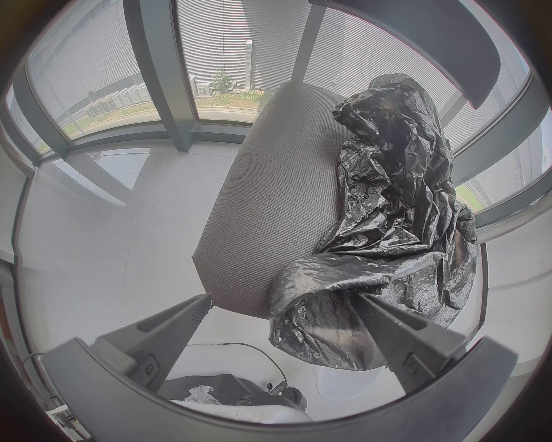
Which one is closer to the lens, the surface at (161, 260) or the surface at (162, 128), in this image? The surface at (161, 260).
please estimate depth for the surface at (229, 185)
(Unit: inches) I'd say 5.2 inches.
What's the camera depth reading for the surface at (394, 110) in inches? Depth: 4.1 inches.
Distance from camera: which is greater, the surface at (176, 133) or the surface at (289, 110)? It's the surface at (176, 133).
